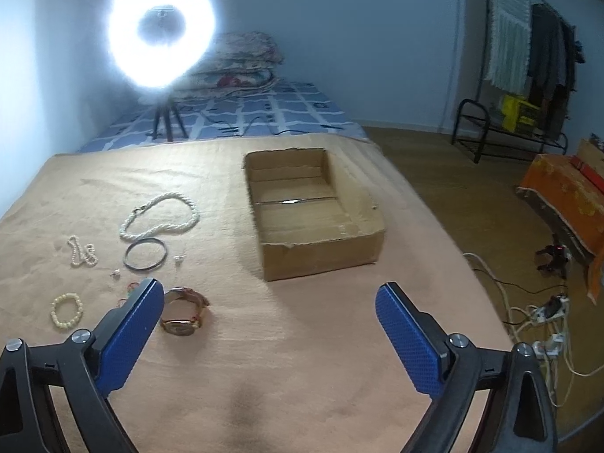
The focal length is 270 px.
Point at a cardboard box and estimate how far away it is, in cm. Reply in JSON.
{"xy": [318, 222], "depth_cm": 42.6}
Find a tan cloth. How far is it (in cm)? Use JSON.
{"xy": [293, 377], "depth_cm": 23.1}
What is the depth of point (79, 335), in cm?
6.2
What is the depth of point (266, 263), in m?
0.315
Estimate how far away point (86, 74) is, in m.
0.793
